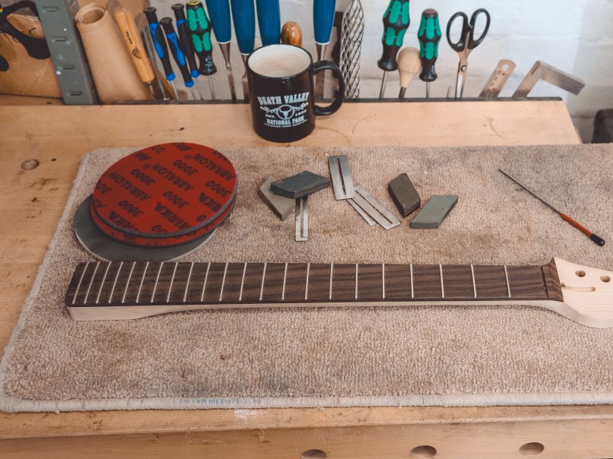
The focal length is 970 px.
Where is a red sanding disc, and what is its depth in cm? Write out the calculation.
Position in the image: (160, 240)
Opposite edges: (101, 231), (229, 214)
Size in pixels = √((229 - 101)² + (231 - 214)²) = 129 px
Real size ≈ 14.1 cm
Distance = focal length × real size / size in pixels = 970 × 14.1 / 129 = 106.0 cm
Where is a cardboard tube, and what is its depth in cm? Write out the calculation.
Position in the image: (108, 57)
Opposite edges: (85, 6), (128, 100)
Size in pixels = √((128 - 85)² + (100 - 6)²) = 103 px
Real size ≈ 13.2 cm
Distance = focal length × real size / size in pixels = 970 × 13.2 / 103 = 124.3 cm
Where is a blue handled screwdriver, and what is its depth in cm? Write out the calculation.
Position in the image: (185, 41)
Opposite edges: (176, 4), (201, 99)
Size in pixels = √((201 - 176)² + (99 - 4)²) = 98 px
Real size ≈ 12.4 cm
Distance = focal length × real size / size in pixels = 970 × 12.4 / 98 = 122.7 cm
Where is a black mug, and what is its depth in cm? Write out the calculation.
Position in the image: (287, 92)
Opposite edges: (282, 44), (291, 140)
Size in pixels = √((291 - 282)² + (140 - 44)²) = 96 px
Real size ≈ 11.9 cm
Distance = focal length × real size / size in pixels = 970 × 11.9 / 96 = 120.2 cm
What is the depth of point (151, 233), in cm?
104.8
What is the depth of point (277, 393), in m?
0.95
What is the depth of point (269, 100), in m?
1.16
